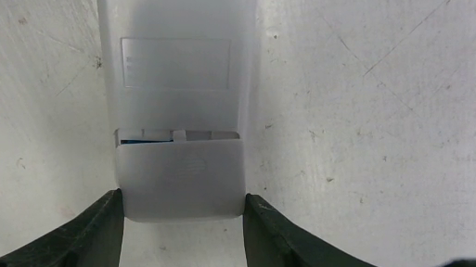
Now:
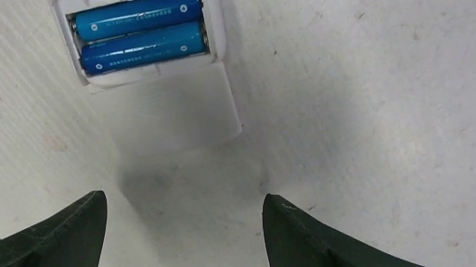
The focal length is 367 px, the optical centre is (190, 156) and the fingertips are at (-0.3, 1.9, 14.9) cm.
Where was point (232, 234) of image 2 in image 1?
out of view
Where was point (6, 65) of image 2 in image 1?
[38, 143]
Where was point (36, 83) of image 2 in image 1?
[63, 164]
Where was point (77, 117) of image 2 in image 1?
[92, 196]
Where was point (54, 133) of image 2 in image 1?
[65, 203]
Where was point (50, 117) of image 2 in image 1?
[67, 191]
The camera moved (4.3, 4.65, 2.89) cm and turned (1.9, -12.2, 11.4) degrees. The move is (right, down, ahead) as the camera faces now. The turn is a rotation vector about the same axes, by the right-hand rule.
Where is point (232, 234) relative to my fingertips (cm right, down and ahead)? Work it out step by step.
Match in image 1: out of view, so can't triangulate
Depth ~ 16.8 cm
Right of the camera = (x - centre x) * depth / focal length = (232 - 190) * 16.8 / 367 = 1.9 cm
Down from the camera = (y - centre y) * depth / focal length = (234 - 156) * 16.8 / 367 = 3.6 cm
Offset = (right, down, depth) - fingertips = (1.9, 3.6, 16.8) - (-0.3, 1.9, 14.9) = (2.2, 1.7, 1.9) cm
Would closing now pinch that exact spot? no
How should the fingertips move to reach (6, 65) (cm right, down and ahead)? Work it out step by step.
Match in image 1: (38, 143)
Lens distortion: small
With the camera's turn undone = (38, 143) rotated by (-1.9, 12.2, -11.4) degrees = (124, 177)
Parallax in x = 124 - 6 = 118 px
Pixels from centre = 124 - 190 = -66 px
Depth = (focal length * move right - pixels from centre * move ahead) / parallax = (367 * 4.3 - (-66) * 2.89) / 118 = (1578.1 - (-190.74)) / 118 = 1768.84 / 118 = 15.0 cm
Right of the camera = (x - centre x) * depth / focal length = (6 - 190) * 15.0 / 367 = -7.5 cm
Down from the camera = (y - centre y) * depth / focal length = (65 - 156) * 15.0 / 367 = -3.7 cm
Offset = (right, down, depth) - fingertips = (-7.5, -3.7, 15.0) - (-0.3, 1.9, 14.9) = (-7.2, -5.6, 0.1) cm
Would closing now pinch that exact spot? no
